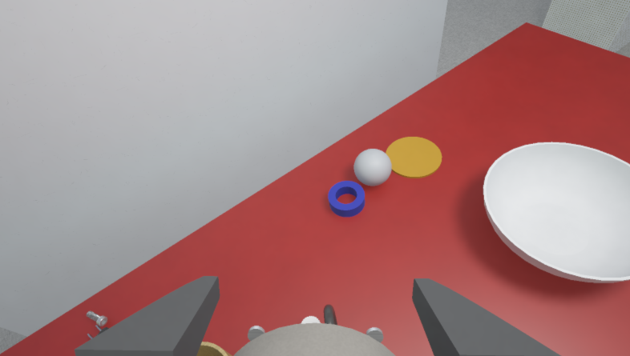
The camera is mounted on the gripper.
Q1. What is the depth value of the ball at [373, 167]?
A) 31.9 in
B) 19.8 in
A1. B) 19.8 in

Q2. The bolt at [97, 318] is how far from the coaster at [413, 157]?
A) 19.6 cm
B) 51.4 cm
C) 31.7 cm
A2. B) 51.4 cm

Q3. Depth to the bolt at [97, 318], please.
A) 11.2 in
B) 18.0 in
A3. B) 18.0 in

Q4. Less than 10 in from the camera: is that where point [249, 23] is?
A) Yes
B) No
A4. B) No

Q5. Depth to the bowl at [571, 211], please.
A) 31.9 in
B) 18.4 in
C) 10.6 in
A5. B) 18.4 in

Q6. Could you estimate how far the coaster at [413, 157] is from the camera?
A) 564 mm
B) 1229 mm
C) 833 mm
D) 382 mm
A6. A) 564 mm

